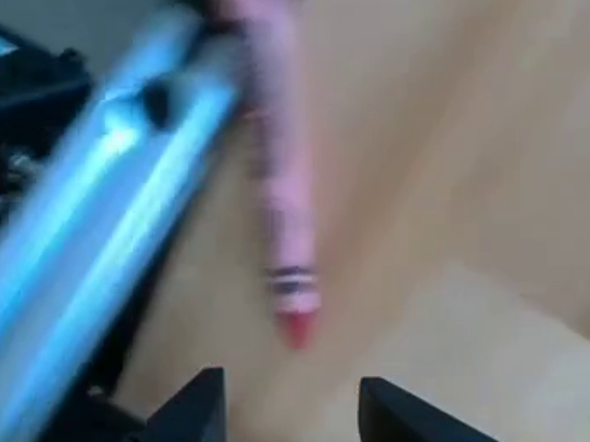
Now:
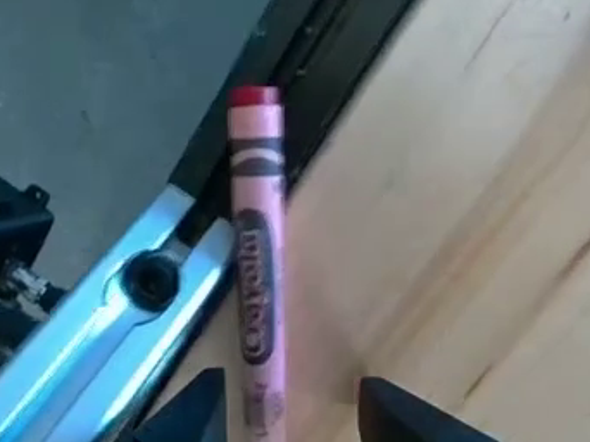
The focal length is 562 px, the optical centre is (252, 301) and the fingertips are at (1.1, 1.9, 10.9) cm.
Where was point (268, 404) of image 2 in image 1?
[286, 217]
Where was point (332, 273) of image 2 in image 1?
[338, 81]
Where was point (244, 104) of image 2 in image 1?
out of view
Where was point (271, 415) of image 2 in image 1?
[291, 227]
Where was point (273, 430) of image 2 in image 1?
[294, 242]
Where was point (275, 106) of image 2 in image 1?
out of view
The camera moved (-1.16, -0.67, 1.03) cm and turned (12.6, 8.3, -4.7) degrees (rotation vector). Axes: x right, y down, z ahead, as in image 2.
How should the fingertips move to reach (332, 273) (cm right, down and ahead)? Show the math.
In image 1: (338, 81)
Lens distortion: small
Without the rotation = (338, 81) rotated by (-12.6, -8.3, 4.7) degrees = (265, 220)
Disparity in x = 265 − 332 = -67 px
Pixels from centre = 265 − 252 = 13 px
Depth = (focal length × move right − pixels from centre × move ahead) ÷ disparity = (562 × (-1.16) − 13 × 1.03) ÷ (-67) = (-651.92 − 13.39) ÷ (-67) = -665.31 ÷ (-67) = 9.9 cm
Right of the camera = (x − centre x) × depth ÷ focal length = (332 − 252) × 9.9 ÷ 562 = 1.4 cm
Down from the camera = (y − centre y) × depth ÷ focal length = (273 − 301) × 9.9 ÷ 562 = -0.5 cm
From the fingertips = (right, down, depth) − fingertips = (1.4, -0.5, 9.9) − (1.1, 1.9, 10.9) = (0.3, -2.4, -1.0) cm
Between the fingers? no
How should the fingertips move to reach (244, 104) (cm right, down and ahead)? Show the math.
In image 1: out of view, so can't triangulate
Depth ≈ 8.9 cm
Right of the camera = (x − centre x) × depth ÷ focal length = (244 − 252) × 8.9 ÷ 562 = -0.1 cm
Down from the camera = (y − centre y) × depth ÷ focal length = (104 − 301) × 8.9 ÷ 562 = -3.1 cm
From the fingertips = (right, down, depth) − fingertips = (-0.1, -3.1, 8.9) − (1.1, 1.9, 10.9) = (-1.2, -5.0, -2.0) cm
Between the fingers? no
